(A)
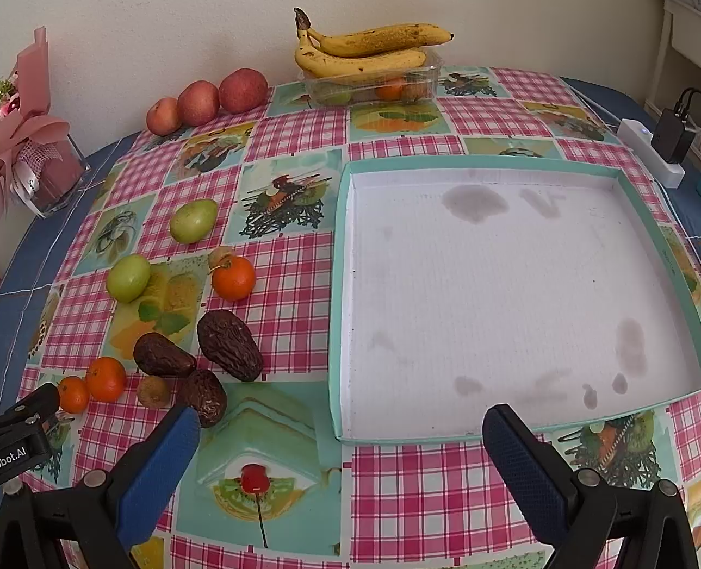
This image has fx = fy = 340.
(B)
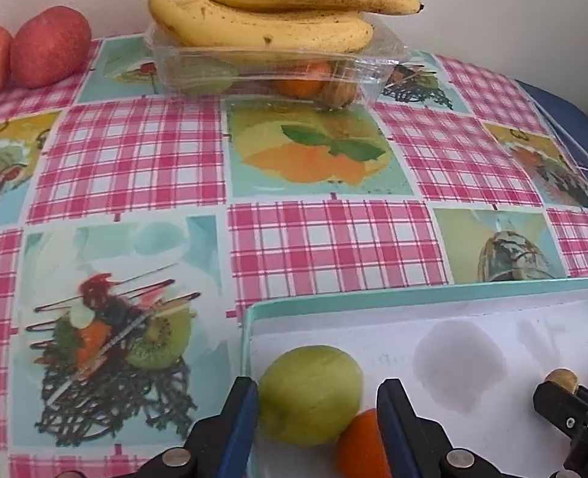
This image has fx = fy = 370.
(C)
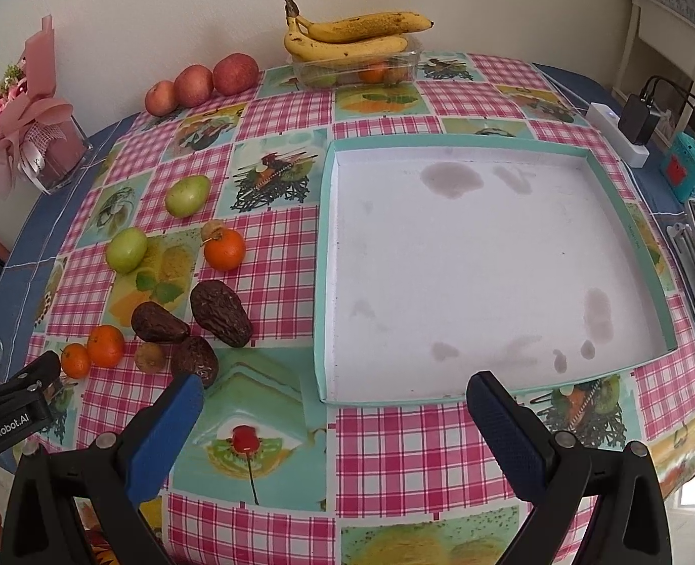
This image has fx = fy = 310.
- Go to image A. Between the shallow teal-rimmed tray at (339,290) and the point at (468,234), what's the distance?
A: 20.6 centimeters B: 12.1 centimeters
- B
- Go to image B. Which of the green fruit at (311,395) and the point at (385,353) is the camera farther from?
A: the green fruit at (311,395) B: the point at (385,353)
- B
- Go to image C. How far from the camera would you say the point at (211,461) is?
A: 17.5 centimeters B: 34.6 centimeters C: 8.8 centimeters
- A
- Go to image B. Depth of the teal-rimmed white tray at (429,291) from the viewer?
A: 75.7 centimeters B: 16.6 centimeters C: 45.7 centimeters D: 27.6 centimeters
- B
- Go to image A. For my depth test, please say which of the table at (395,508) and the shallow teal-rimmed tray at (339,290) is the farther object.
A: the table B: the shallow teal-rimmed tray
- B
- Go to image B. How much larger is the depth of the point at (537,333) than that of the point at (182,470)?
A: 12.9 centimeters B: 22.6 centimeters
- A
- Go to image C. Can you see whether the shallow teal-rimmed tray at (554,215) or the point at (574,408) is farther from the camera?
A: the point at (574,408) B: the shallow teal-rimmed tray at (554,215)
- B
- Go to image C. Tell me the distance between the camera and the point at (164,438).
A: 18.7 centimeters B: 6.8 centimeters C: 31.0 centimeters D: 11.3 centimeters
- B
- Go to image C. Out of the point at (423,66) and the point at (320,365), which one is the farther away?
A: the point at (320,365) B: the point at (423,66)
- B
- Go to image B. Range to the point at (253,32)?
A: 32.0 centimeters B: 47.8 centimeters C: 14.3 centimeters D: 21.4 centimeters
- D
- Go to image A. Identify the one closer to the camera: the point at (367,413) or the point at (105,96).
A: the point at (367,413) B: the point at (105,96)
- A
